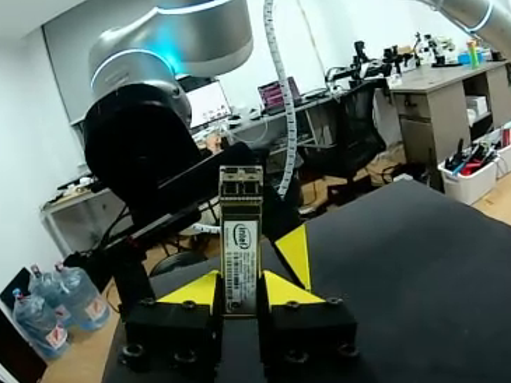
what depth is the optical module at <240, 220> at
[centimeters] 11.3 cm
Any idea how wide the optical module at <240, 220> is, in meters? 0.014 m
